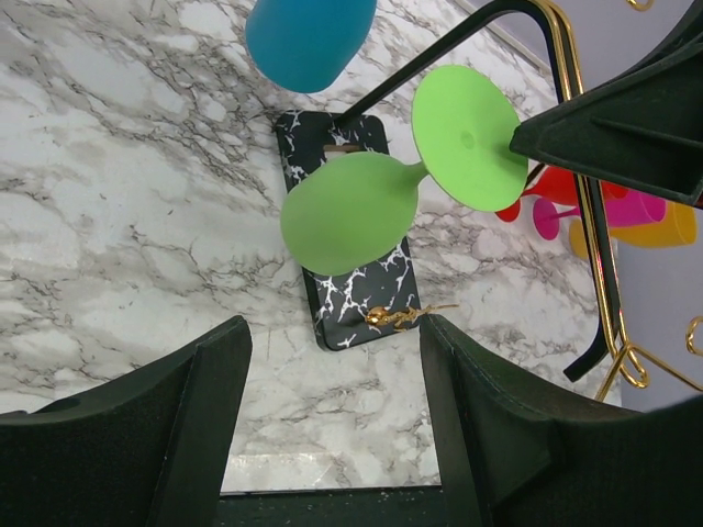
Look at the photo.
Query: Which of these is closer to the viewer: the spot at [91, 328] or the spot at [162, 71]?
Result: the spot at [91, 328]
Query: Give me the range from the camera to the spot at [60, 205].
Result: 34.7 cm
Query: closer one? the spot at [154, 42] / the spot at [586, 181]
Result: the spot at [586, 181]
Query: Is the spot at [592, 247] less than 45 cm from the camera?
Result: yes
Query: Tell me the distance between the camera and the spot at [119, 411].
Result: 7.0 cm
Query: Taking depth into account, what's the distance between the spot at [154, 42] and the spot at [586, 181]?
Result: 39.9 cm
